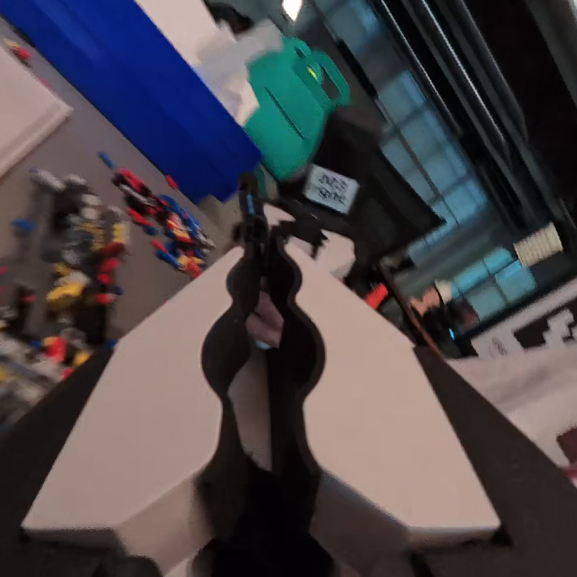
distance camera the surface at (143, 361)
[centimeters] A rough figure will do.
Approx. 9 centimeters.
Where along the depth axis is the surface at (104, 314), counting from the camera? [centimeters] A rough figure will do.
Approx. 22 centimeters.
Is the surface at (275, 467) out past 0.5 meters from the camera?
Nope.
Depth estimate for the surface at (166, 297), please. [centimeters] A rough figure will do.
Approx. 37 centimeters.
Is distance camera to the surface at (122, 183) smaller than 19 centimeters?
Nope.
